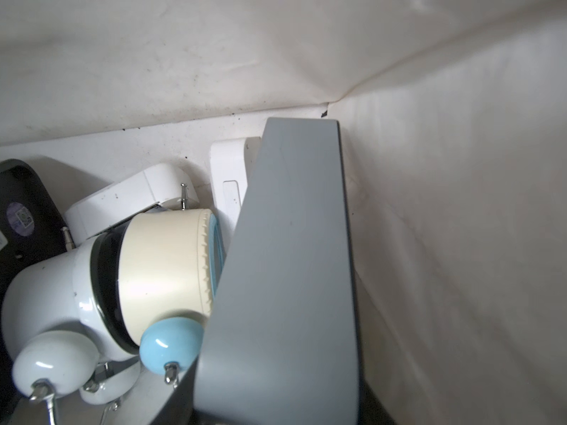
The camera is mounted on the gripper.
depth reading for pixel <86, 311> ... 10.8 cm.
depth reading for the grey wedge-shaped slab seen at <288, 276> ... 7.3 cm.
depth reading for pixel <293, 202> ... 9.0 cm.
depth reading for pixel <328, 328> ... 6.4 cm.
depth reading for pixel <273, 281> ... 7.2 cm.
